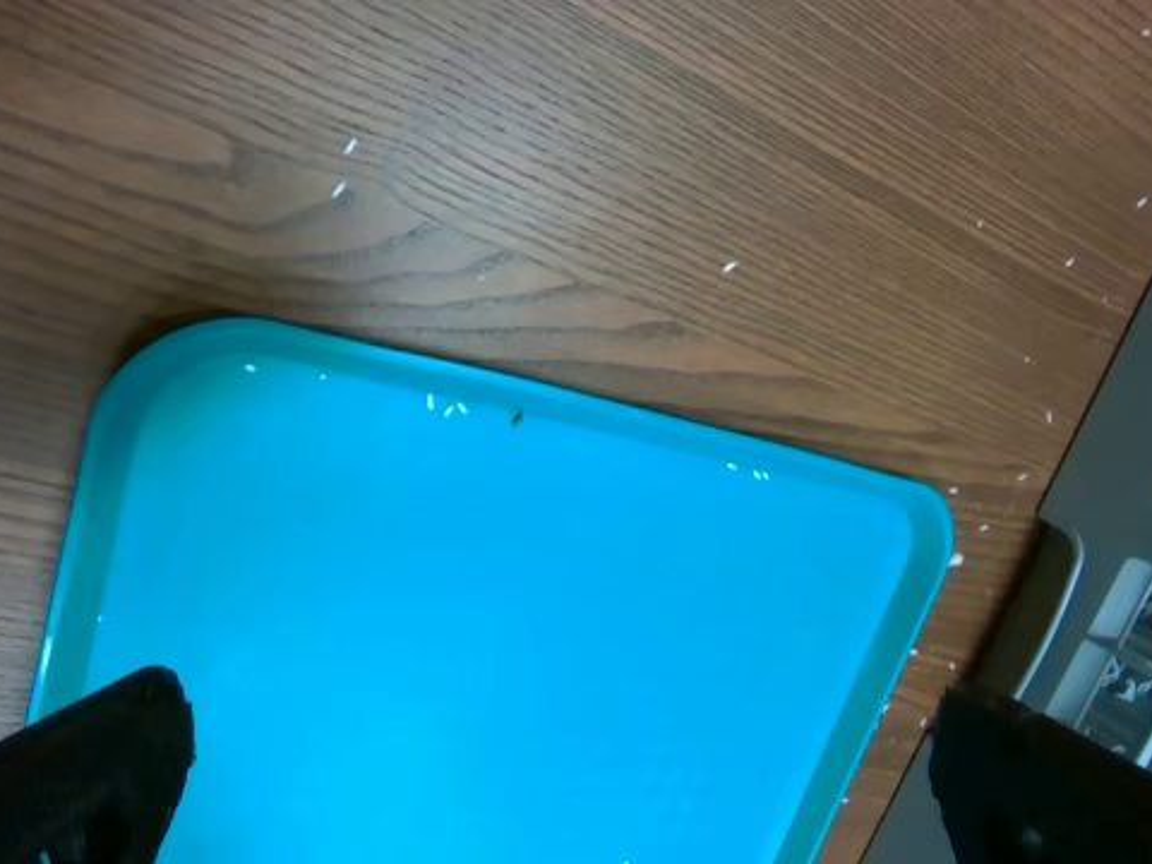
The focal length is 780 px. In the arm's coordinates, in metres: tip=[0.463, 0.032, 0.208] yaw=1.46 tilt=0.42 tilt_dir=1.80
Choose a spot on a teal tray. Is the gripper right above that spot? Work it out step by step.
Teal tray: at (531, 610)
Where the gripper would land: (336, 360)
Offset right in the picture ~ 0.076 m
Offset up in the picture ~ -0.119 m
Picture right, in the arm's axes = (cos(yaw), sin(yaw)) = (cos(1.46), sin(1.46)) = (0.111, 0.994)
Picture up, in the arm's axes = (-sin(yaw), cos(yaw)) = (-0.994, 0.111)
Move = offset right * picture right + offset up * picture up = 0.076 * (0.111, 0.994) + (-0.119) * (-0.994, 0.111) = (0.127, 0.062) m
Target = tip + move = (0.463, 0.032) + (0.127, 0.062) = (0.590, 0.094) m
Length of the move = sqrt(0.127**2 + 0.062**2) = 0.141 m
Lined up (within 0.02 m)? 0.141 >= 0.02, so no
